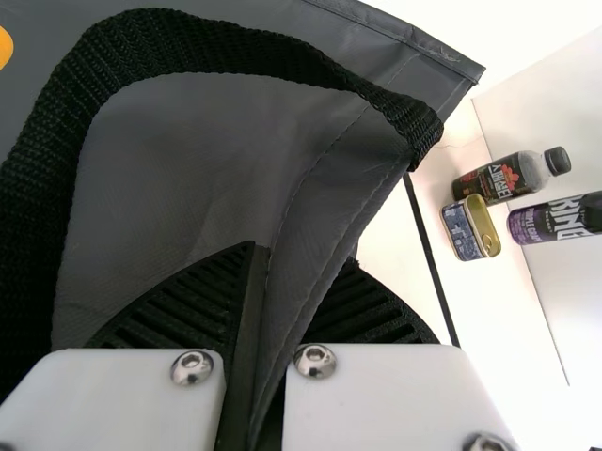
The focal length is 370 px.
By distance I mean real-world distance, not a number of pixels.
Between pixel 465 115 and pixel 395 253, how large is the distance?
0.39 m

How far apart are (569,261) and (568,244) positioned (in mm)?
30

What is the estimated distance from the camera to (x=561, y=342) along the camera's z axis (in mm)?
672

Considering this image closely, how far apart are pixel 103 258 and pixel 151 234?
2.6 centimetres

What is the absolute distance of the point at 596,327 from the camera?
0.63 meters

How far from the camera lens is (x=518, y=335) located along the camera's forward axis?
24.17 inches

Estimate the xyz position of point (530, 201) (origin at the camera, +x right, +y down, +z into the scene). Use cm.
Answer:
(42.8, -3.4, 67.7)

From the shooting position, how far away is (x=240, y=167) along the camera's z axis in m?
0.22

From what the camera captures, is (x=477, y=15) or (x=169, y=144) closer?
(x=169, y=144)

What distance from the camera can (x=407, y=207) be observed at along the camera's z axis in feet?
1.74

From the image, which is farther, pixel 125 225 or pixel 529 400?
pixel 529 400

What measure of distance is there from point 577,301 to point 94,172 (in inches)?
30.41

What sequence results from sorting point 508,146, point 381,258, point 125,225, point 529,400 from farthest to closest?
point 508,146, point 529,400, point 381,258, point 125,225

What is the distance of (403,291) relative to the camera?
0.48m

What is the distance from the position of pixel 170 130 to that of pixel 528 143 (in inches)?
27.19

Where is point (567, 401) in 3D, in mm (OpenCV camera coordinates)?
(477, 326, 650)

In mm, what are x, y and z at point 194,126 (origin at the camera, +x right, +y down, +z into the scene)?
(-63, -55, 216)

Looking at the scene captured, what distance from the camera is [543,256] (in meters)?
0.68

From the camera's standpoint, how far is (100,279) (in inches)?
6.70

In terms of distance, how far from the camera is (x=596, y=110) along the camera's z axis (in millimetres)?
595

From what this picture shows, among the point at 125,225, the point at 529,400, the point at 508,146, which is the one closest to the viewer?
the point at 125,225

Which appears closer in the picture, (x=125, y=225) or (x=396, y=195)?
(x=125, y=225)

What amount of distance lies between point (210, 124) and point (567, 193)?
664 mm
